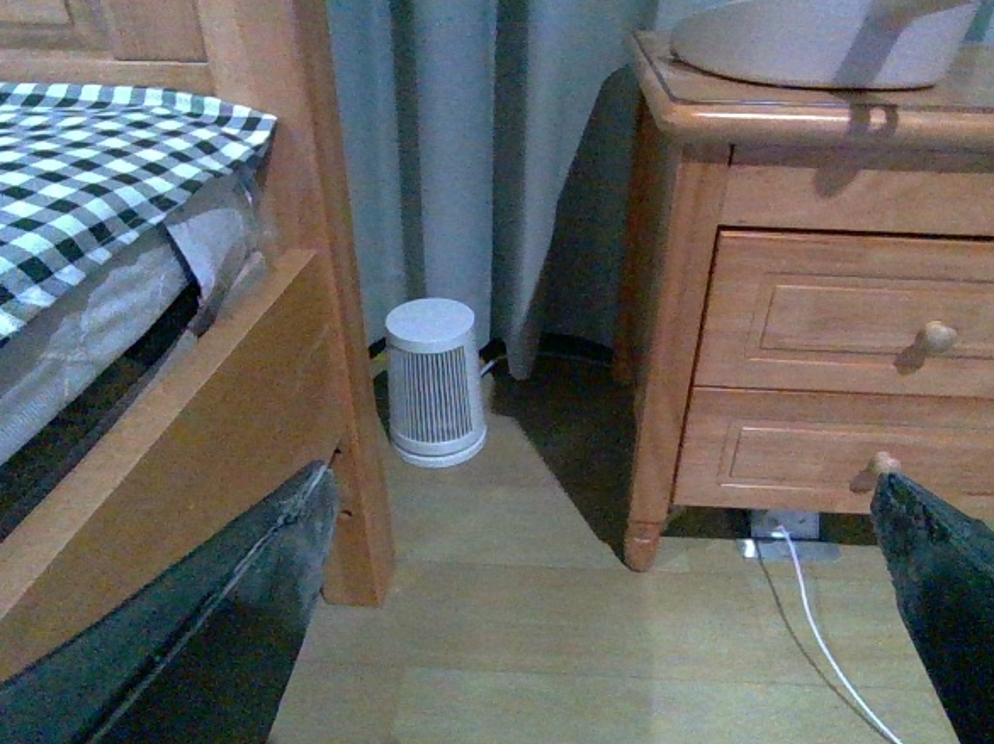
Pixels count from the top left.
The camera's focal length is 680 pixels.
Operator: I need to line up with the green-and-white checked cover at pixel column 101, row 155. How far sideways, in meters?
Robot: Left 0.232 metres.
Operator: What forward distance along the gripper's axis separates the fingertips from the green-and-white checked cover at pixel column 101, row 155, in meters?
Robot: Around 0.266 metres.
